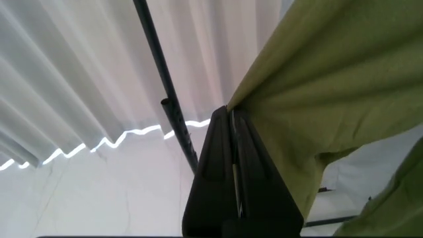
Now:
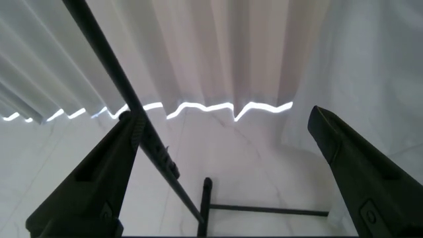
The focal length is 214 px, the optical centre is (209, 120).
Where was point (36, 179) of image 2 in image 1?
[42, 219]
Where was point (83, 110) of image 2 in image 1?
[82, 145]
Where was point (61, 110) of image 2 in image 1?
[59, 150]
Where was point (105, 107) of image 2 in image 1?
[104, 137]
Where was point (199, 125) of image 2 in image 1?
[197, 139]
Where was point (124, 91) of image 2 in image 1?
[166, 80]
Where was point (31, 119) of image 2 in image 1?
[27, 164]
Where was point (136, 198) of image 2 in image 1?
[151, 214]
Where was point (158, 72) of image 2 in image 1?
[155, 95]
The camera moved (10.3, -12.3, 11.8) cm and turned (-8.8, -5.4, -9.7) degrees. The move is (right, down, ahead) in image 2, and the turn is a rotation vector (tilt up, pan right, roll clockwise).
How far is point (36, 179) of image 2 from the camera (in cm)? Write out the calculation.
Match in image 1: (42, 219)
Lens distortion: small
Corrected for the turn = (42, 219) rotated by (8.8, 5.4, 9.7) degrees = (69, 152)
Shift in x = 69 - 36 = 33 px
Pixels from centre = 69 - 209 = -140 px
Depth = (focal length · move right - pixels from centre · move ahead) / shift = (214 · 10.3 - (-140) · 11.8) / 33 = (2204.2 - (-1652)) / 33 = 3856.2 / 33 = 116.9 cm
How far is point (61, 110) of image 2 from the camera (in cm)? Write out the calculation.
Match in image 1: (59, 150)
Lens distortion: small
Corrected for the turn = (59, 150) rotated by (8.8, 5.4, 9.7) degrees = (87, 94)
Shift in x = 87 - 61 = 26 px
Pixels from centre = 87 - 209 = -122 px
Depth = (focal length · move right - pixels from centre · move ahead) / shift = (214 · 10.3 - (-122) · 11.8) / 26 = (2204.2 - (-1439.6)) / 26 = 3643.8 / 26 = 140.1 cm
